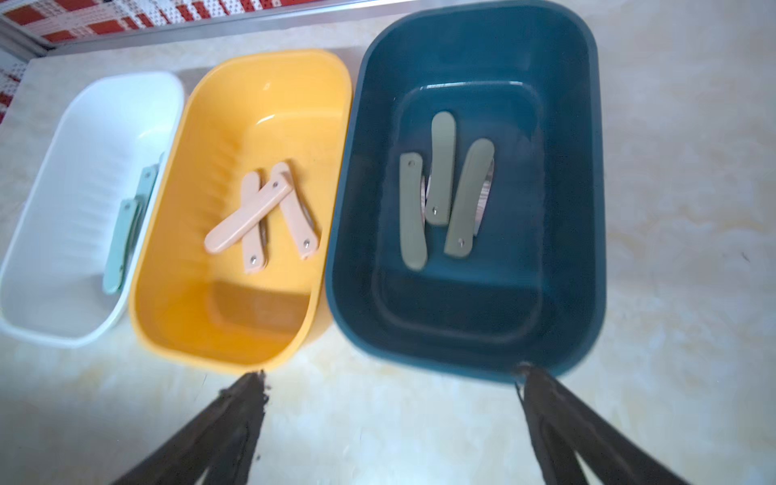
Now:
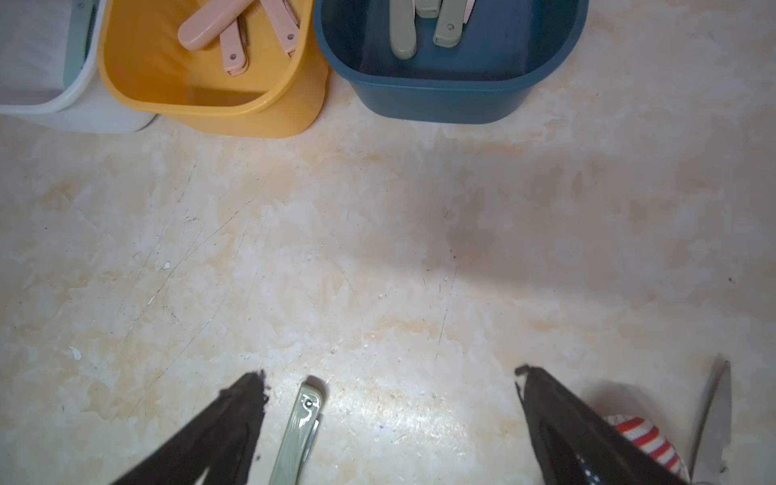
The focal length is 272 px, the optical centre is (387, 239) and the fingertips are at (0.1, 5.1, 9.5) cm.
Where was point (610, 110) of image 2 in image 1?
[642, 336]
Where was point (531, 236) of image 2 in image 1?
out of view
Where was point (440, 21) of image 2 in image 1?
[450, 234]
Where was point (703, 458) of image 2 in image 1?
out of view
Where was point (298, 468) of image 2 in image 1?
out of view
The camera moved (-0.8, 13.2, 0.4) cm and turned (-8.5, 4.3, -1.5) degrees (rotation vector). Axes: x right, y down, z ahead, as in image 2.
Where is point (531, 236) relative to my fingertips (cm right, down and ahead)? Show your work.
In image 1: out of view, so can't triangulate
Depth by eye ≈ 21.0 cm
Right of the camera = (x - centre x) · depth / focal length = (531 - 387) · 21.0 / 272 = 11.1 cm
Down from the camera = (y - centre y) · depth / focal length = (236 - 239) · 21.0 / 272 = -0.2 cm
Offset = (right, down, depth) - fingertips = (11.1, -0.2, 21.0) - (0.1, 5.1, 9.5) = (11.0, -5.3, 11.5) cm
Between the fingers? no
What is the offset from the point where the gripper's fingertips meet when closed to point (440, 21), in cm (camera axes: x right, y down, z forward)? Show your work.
In image 1: (450, 234)
Lens distortion: small, but non-square pixels can throw off triangulation
Depth by eye ≈ 22.6 cm
Right of the camera ≈ 4.3 cm
Down from the camera ≈ -16.9 cm
Offset = (right, down, depth) - fingertips = (4.3, -16.9, 22.6) - (0.1, 5.1, 9.5) = (4.2, -22.0, 13.1) cm
Between the fingers? no
